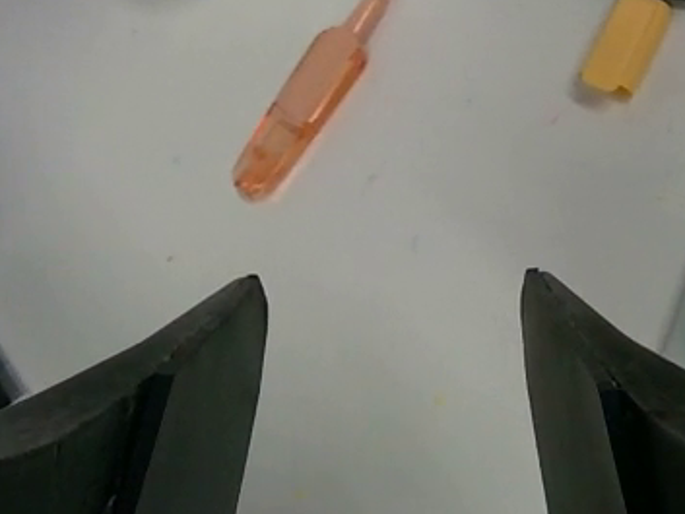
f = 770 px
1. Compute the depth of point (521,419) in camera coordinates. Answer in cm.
28.6 centimetres.
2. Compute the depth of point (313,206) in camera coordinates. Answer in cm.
34.2 centimetres.
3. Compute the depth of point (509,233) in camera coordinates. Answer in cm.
30.2 centimetres.
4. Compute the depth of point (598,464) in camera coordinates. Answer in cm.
8.7 centimetres.
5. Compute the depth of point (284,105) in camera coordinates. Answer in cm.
34.6 centimetres.
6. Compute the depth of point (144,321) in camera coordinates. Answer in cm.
36.9 centimetres.
